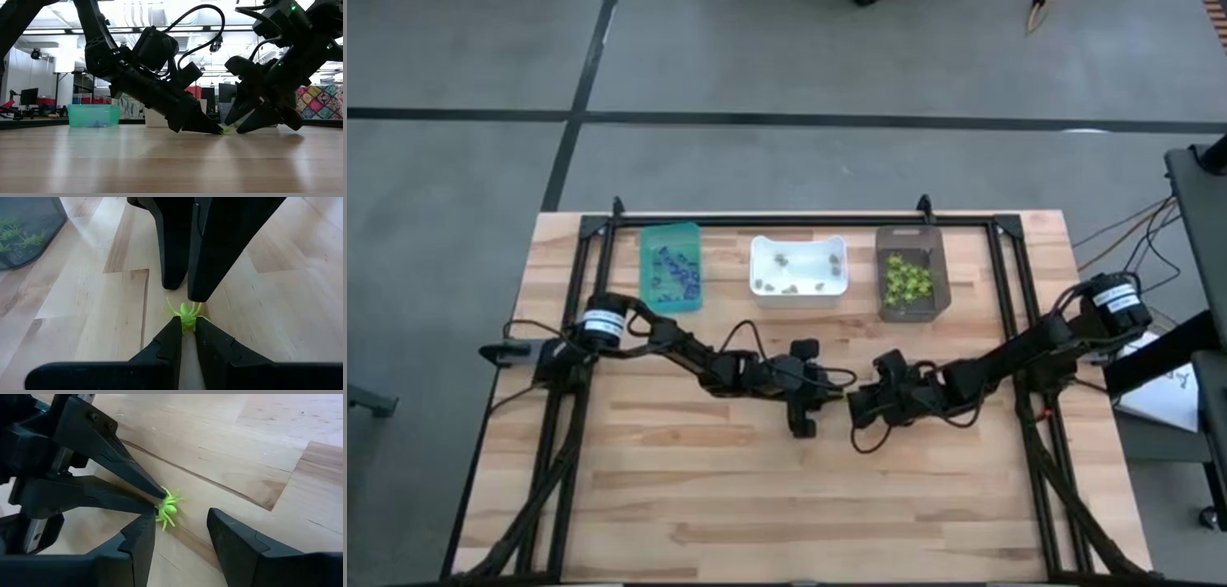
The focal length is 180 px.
Query: Fingertips to the lime-green plastic spider @ x=169, y=508, what's the distance?
Result: 19 millimetres
